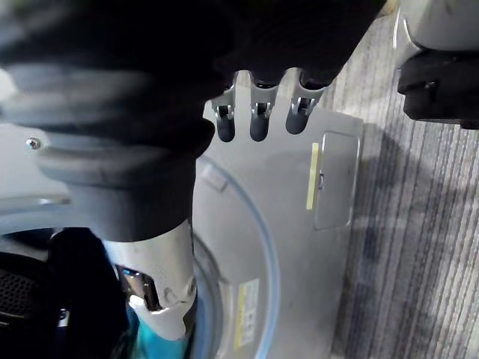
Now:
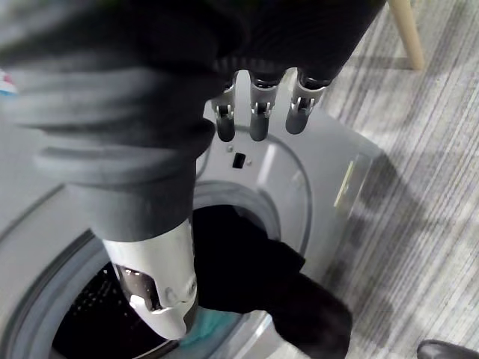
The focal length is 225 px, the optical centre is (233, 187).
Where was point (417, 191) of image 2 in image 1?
[436, 167]
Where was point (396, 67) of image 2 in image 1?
hidden
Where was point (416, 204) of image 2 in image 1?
[440, 186]
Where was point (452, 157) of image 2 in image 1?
hidden
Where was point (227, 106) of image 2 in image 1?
on the gripper
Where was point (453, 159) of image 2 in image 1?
hidden
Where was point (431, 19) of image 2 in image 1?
out of view
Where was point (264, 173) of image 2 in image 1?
hidden
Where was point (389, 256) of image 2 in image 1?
[422, 270]
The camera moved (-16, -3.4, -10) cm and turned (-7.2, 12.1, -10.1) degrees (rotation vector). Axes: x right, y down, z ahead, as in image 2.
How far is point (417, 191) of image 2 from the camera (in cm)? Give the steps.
Same point in image 1: (436, 167)
Lens distortion: small
Corrected for the turn = (436, 167) rotated by (7.2, -12.1, 10.1) degrees = (367, 171)
Disparity in x = 367 - 417 = -50 px
Pixels from centre = 367 - 233 = 134 px
Depth = (focal length · move right - pixels from centre · move ahead) / disparity = (225 · (-16) - 134 · (-10)) / (-50) = (-3600 - (-1340)) / (-50) = -2260 / (-50) = 45.2 cm
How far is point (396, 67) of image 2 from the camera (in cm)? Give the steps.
Same point in image 1: hidden, so can't triangulate
Depth by eye ≈ 48.4 cm
